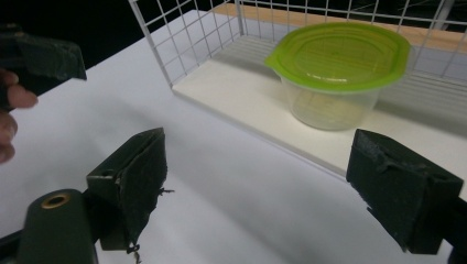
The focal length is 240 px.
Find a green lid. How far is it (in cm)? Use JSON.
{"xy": [333, 57], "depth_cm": 20.0}
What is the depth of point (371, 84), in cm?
16.4
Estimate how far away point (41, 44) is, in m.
0.152
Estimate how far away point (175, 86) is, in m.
0.318
